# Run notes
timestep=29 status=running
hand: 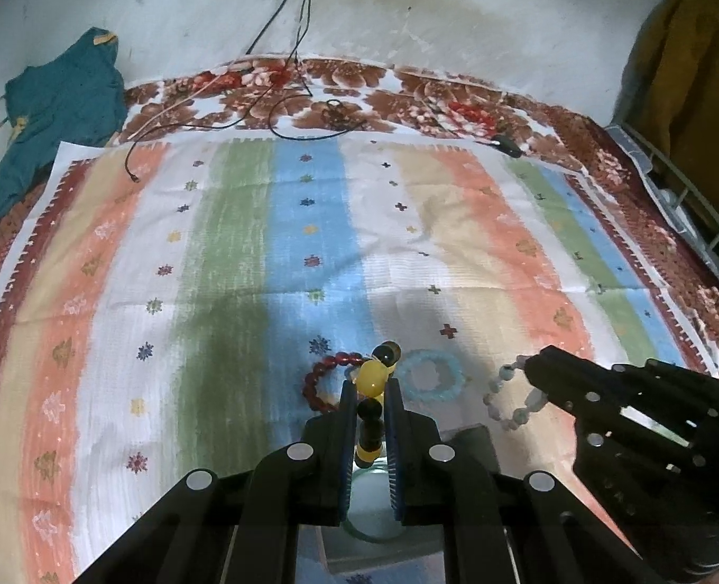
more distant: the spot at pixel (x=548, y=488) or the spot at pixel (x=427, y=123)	The spot at pixel (x=427, y=123)
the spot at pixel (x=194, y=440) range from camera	0.240 metres
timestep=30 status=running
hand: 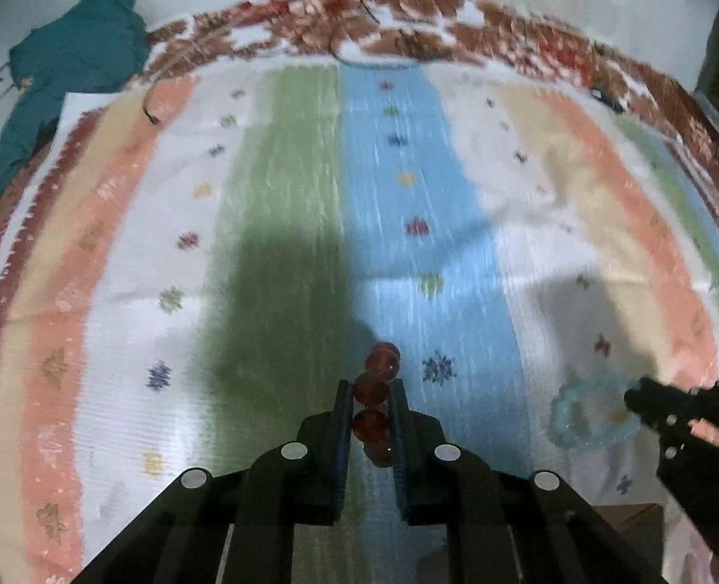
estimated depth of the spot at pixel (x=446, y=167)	0.292 metres
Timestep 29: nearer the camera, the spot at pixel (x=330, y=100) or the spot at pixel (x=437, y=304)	The spot at pixel (x=437, y=304)
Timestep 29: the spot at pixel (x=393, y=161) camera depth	0.572 metres
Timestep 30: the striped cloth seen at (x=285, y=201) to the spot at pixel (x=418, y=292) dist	0.136 metres
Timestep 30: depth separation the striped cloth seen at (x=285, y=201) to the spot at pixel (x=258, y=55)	0.159 metres
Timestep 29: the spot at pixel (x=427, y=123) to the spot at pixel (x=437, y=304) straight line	0.546 metres
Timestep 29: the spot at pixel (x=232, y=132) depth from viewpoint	0.574 metres
